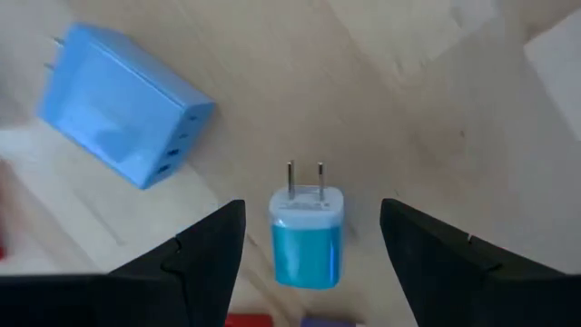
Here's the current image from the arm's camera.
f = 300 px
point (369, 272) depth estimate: 0.145 meters
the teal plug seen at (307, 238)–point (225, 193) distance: 0.054 meters
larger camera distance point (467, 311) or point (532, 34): point (532, 34)
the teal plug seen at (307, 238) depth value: 0.112 meters
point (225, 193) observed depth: 0.148 meters
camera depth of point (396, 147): 0.127 meters
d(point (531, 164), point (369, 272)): 0.084 meters
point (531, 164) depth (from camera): 0.119 meters
